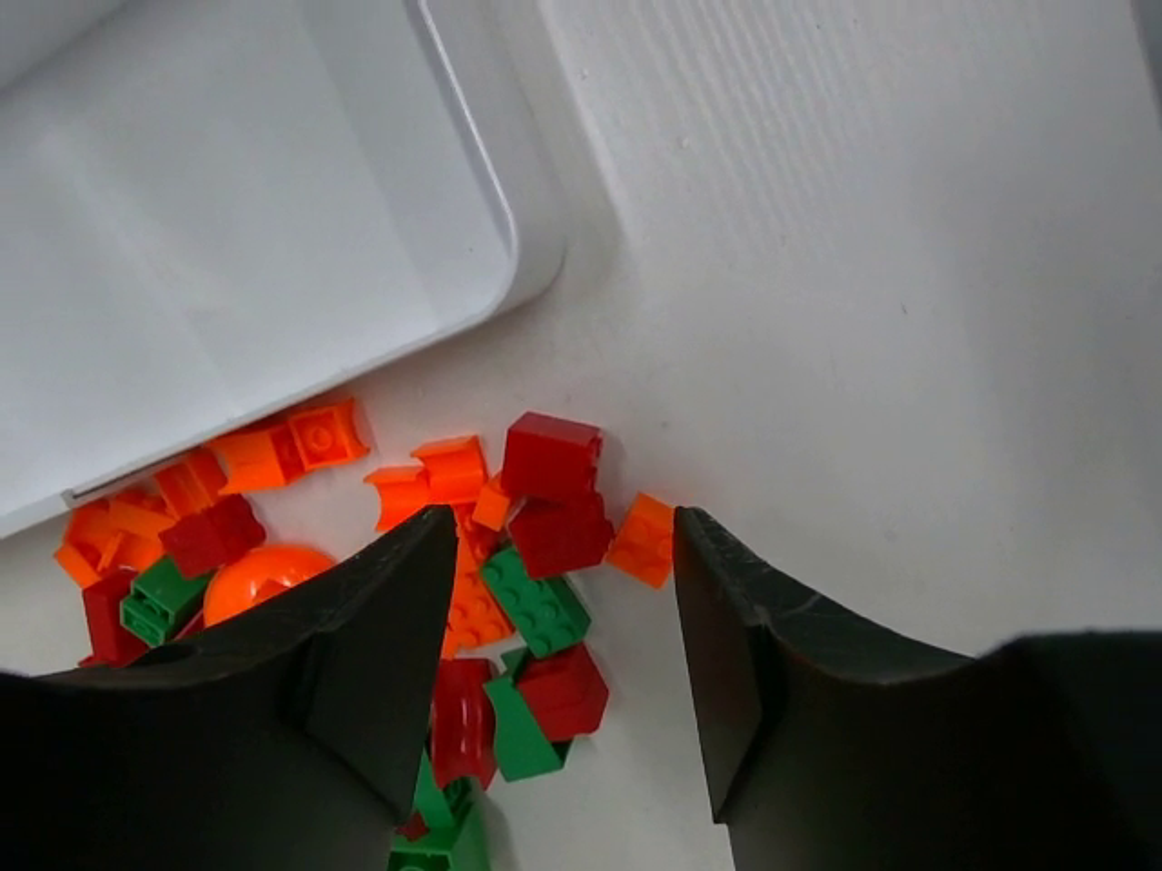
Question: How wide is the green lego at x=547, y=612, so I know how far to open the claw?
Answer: 0.7 inches

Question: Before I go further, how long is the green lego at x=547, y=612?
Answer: 1.2 inches

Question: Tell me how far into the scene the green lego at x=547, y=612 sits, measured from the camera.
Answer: 7.3 inches

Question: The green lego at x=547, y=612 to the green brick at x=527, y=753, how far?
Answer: 1.7 inches

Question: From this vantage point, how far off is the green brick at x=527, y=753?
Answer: 7.7 inches

